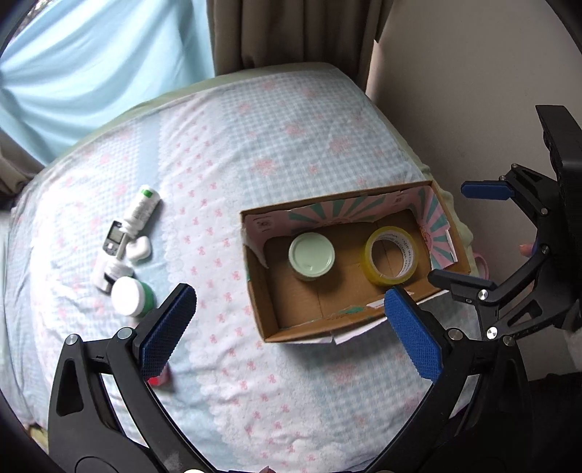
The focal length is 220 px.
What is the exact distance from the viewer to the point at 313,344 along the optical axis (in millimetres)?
317

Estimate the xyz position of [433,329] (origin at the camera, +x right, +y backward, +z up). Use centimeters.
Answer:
(5.5, -6.8, -4.2)

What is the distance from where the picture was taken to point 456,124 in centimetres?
45.8

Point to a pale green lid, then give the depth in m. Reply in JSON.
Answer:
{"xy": [311, 255], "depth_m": 0.334}

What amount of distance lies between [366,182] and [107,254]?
0.561 meters

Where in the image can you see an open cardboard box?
(262,305)

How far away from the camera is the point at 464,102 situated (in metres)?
0.396

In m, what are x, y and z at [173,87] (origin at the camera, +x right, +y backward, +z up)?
(-0.507, -0.745, 0.583)

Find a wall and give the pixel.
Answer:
(473,90)

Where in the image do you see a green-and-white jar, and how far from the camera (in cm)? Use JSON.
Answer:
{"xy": [130, 296], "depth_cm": 29.1}

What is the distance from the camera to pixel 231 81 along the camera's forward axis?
55.9 centimetres

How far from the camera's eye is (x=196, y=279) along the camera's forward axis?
14.11 inches

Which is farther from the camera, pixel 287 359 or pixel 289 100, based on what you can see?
pixel 289 100

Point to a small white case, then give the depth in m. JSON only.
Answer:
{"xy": [138, 247], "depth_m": 0.361}

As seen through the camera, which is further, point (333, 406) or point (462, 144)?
point (462, 144)

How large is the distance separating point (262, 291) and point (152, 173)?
0.377m

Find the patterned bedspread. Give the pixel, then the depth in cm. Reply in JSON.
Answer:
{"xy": [255, 145], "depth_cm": 46.6}

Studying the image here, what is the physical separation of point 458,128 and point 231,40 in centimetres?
73.2

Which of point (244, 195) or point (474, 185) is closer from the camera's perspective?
point (474, 185)

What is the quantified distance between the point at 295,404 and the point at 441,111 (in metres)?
0.785

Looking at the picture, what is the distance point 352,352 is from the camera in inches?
12.10

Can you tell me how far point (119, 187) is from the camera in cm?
42.6

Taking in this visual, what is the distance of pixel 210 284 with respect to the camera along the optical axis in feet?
1.170
